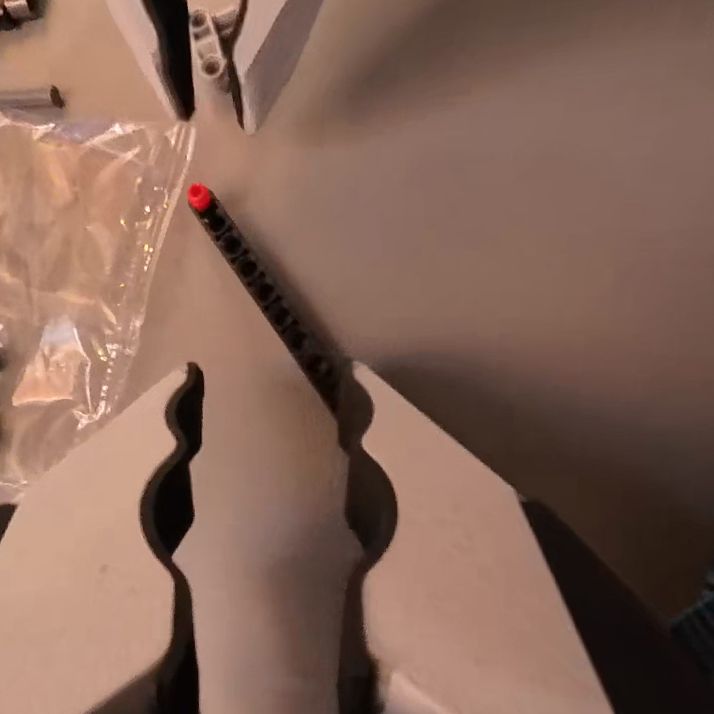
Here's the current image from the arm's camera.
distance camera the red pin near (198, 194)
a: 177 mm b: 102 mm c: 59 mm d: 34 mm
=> a
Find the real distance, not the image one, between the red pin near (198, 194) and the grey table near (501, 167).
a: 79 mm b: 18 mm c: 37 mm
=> a
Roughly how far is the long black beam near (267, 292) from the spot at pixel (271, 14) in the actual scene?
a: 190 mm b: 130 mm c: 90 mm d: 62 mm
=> d
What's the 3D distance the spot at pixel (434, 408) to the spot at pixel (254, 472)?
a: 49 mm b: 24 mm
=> a
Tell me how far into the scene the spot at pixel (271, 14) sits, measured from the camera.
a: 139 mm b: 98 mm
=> a
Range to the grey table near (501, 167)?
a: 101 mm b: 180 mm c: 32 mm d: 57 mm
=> b
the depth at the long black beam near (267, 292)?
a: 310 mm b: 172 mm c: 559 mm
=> b
